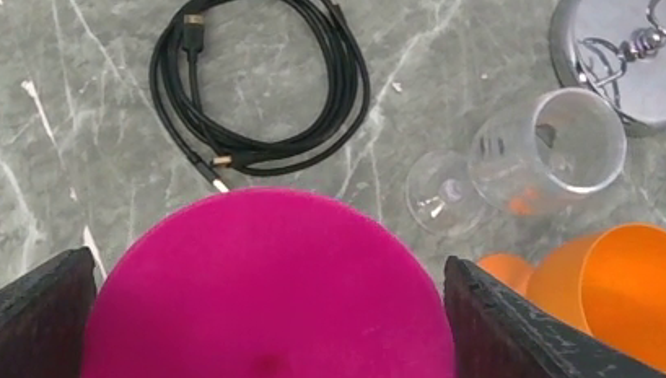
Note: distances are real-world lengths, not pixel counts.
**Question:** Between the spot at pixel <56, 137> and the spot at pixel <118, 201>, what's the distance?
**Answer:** 2.5 inches.

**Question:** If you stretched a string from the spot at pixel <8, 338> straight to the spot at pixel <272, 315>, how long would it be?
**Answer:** 2.1 inches.

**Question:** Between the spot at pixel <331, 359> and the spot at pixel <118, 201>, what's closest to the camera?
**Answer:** The spot at pixel <331, 359>.

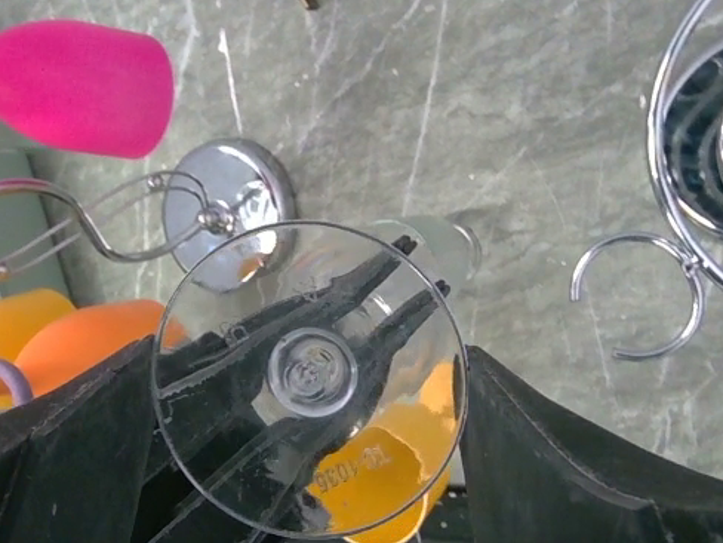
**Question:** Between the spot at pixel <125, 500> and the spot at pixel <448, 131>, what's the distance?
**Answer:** 17.3 inches.

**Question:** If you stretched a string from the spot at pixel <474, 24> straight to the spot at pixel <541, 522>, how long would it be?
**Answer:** 18.5 inches.

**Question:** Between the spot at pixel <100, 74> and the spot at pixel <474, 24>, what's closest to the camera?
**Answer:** The spot at pixel <100, 74>.

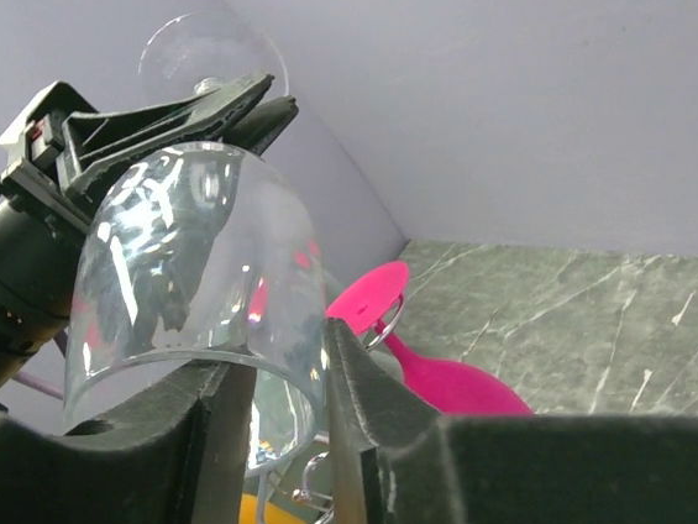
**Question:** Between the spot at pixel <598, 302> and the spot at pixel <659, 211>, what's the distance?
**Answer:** 4.9 inches.

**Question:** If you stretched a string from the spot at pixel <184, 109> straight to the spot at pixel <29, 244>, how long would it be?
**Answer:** 3.3 inches.

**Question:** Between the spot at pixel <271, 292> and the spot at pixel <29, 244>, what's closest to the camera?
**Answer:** The spot at pixel <271, 292>.

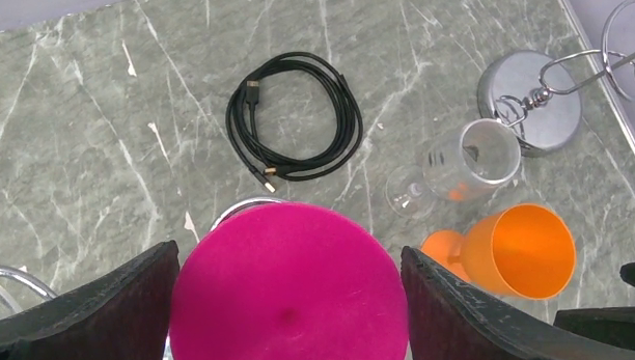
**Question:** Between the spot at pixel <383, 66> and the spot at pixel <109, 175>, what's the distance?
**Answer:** 14.3 inches.

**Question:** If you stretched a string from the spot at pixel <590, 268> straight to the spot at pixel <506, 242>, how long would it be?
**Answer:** 8.3 inches.

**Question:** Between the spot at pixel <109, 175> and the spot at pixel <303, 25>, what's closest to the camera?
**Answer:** The spot at pixel <109, 175>.

